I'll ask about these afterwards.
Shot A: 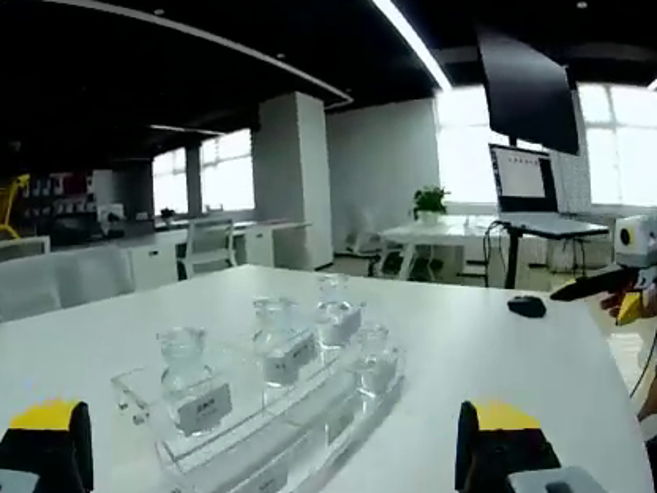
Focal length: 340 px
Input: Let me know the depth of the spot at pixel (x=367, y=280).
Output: 3.4 feet.
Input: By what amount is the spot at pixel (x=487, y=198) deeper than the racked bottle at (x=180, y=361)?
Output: 14.1 feet.
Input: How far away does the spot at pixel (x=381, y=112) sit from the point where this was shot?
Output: 17.2 feet.
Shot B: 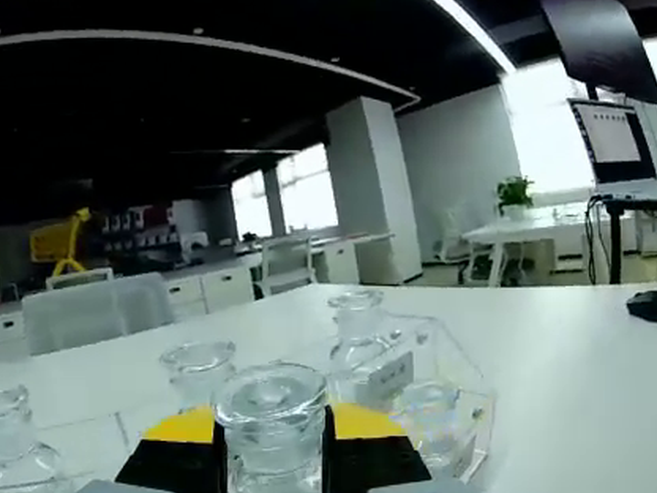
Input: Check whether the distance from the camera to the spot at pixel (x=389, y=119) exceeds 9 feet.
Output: Yes.
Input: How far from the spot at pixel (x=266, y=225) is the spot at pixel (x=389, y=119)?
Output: 8.5 feet.
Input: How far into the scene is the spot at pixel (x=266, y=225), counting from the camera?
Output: 17.9 feet.
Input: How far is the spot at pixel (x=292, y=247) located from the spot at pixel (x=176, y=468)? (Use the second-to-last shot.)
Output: 14.2 feet.
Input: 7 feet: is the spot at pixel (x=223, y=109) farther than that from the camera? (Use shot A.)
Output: Yes.
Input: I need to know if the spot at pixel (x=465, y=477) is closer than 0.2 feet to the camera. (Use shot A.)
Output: No.
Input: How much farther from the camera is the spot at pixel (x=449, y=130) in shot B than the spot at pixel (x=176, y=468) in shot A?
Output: 15.2 feet.
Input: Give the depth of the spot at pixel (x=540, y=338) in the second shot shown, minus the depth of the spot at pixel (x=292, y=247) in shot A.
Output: -13.4 feet.
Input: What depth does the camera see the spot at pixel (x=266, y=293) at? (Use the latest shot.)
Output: 8.4 feet.
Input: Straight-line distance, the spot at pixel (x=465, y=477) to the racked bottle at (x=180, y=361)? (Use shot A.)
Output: 0.7 feet.
